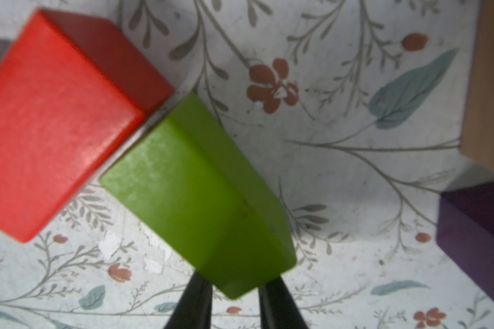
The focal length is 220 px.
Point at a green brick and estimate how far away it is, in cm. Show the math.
Position in the image: (198, 190)
Endpoints: (145, 136), (278, 276)
Apparent size = sqrt((278 - 145)^2 + (276 - 136)^2) = 193 px
Physical size ≈ 5.8 cm
Depth = focal length * physical size / apparent size = 220 * 5.8 / 193 = 6.6 cm
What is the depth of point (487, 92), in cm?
7.5
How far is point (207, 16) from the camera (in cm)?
7.2
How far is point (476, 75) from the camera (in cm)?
7.7
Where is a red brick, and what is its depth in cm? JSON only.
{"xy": [34, 122], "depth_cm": 5.4}
